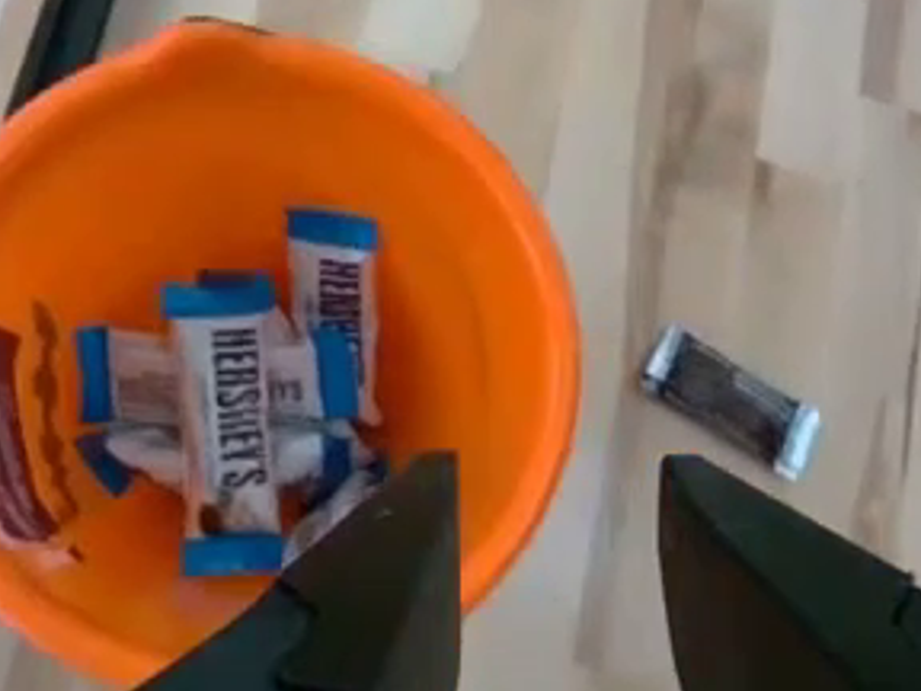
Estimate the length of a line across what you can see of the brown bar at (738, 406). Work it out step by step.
True span ≈ 7.8 cm
Opposite edges: (648, 352), (810, 449)
Apparent span = sqrt((810 - 648)^2 + (449 - 352)^2) = 189 px
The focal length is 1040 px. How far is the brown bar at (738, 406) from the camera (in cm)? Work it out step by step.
Distance from the camera = focal length * true span / apparent span = 1040 * 7.8 / 189 = 42.9 cm
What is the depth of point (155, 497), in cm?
34.5
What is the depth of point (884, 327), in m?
0.451
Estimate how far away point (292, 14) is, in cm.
42.2
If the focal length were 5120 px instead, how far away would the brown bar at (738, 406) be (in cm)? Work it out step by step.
Distance from the camera = focal length * true span / apparent span = 5120 * 7.8 / 189 = 211.3 cm
